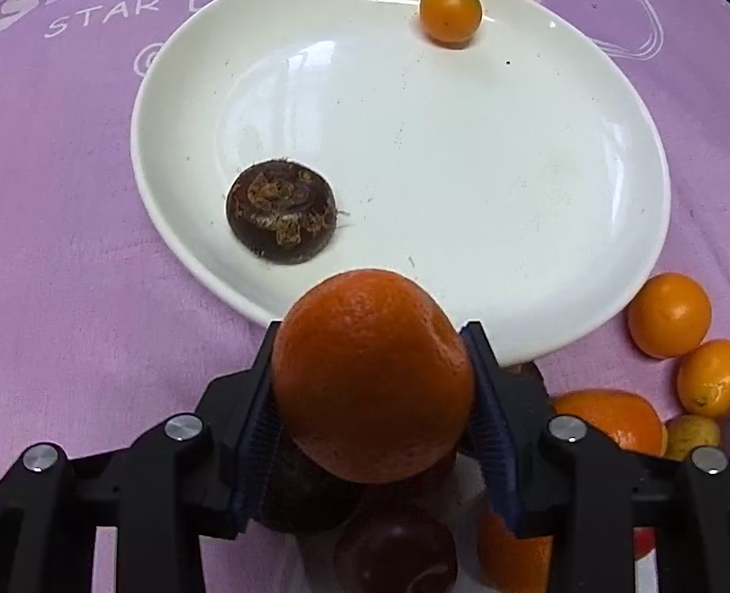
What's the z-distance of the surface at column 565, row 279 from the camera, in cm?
~19.8 cm
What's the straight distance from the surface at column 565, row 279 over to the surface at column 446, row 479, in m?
~0.097 m
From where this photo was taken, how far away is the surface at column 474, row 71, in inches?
~10.0 in
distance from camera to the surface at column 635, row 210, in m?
~0.203 m
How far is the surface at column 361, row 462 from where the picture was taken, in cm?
~9.8 cm
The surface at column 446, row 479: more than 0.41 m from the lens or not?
nope
